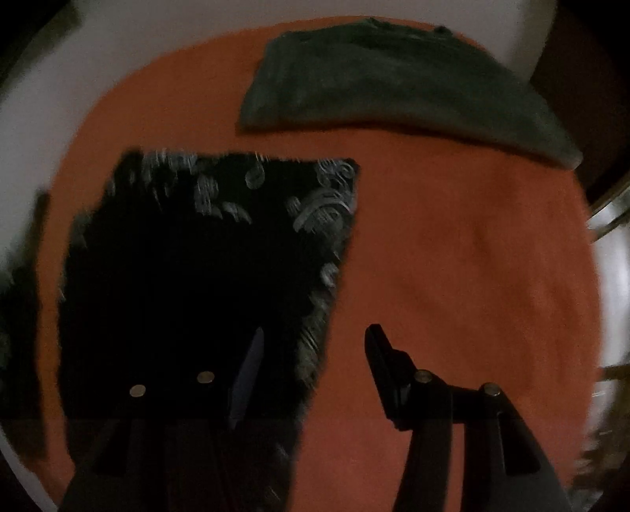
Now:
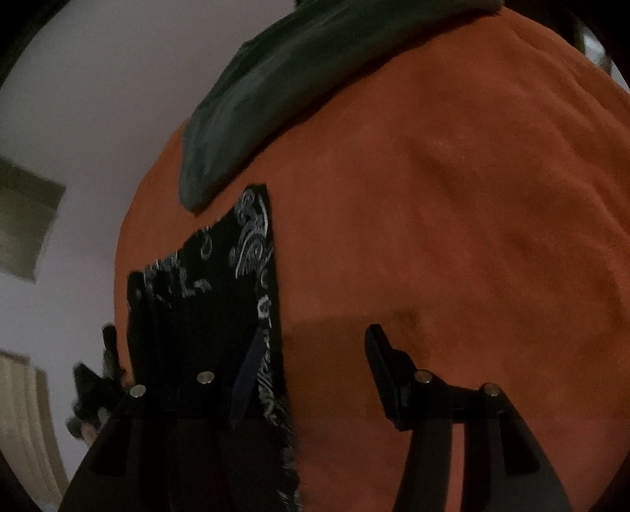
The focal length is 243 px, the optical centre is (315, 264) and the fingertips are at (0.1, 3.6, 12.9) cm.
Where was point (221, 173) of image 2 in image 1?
[307, 118]
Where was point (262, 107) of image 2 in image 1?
[388, 100]
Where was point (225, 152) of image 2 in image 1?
[328, 105]
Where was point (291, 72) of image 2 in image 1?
[426, 97]
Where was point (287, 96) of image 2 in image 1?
[414, 112]
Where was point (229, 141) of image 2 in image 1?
[337, 100]
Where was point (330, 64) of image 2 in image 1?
[456, 120]
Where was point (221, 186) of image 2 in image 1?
[290, 127]
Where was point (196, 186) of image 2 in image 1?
[271, 110]
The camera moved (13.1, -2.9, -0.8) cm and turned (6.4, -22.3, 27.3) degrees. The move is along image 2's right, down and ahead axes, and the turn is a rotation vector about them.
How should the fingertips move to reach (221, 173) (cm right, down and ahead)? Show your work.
Match in image 1: (307, 118)
Lens distortion: noticeable, but triangulation still works here
Corrected for the turn = (307, 118) rotated by (-6.4, 22.3, -27.3) degrees = (340, 148)
Parallax in x = 340 - 221 = 119 px
Pixels from centre = 340 - 315 = 25 px
Depth = (focal length * move right - pixels from centre * move ahead) / parallax = (243 * 13.1 - 25 * (-0.8)) / 119 = (3183.3 - (-20)) / 119 = 3203.3 / 119 = 26.9 cm
Right of the camera: about -11.6 cm
Down from the camera: about -11.3 cm
Offset = (right, down, depth) - fingertips = (-11.6, -11.3, 26.9) - (0.1, 3.6, 12.9) = (-11.7, -14.9, 14.0) cm
If I closed now, would that point be between the fingertips? no
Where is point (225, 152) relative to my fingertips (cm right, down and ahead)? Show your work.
Match in image 1: (328, 105)
Lens distortion: noticeable, but triangulation still works here
Corrected for the turn = (328, 105) rotated by (-6.4, 22.3, -27.3) degrees = (352, 125)
Parallax in x = 352 - 225 = 127 px
Pixels from centre = 352 - 315 = 37 px
Depth = (focal length * move right - pixels from centre * move ahead) / parallax = (243 * 13.1 - 37 * (-0.8)) / 127 = (3183.3 - (-29.6)) / 127 = 3212.9 / 127 = 25.3 cm
Right of the camera: about -10.7 cm
Down from the camera: about -13.4 cm
Offset = (right, down, depth) - fingertips = (-10.7, -13.4, 25.3) - (0.1, 3.6, 12.9) = (-10.8, -17.0, 12.4) cm
If I closed now, would that point be between the fingertips? no
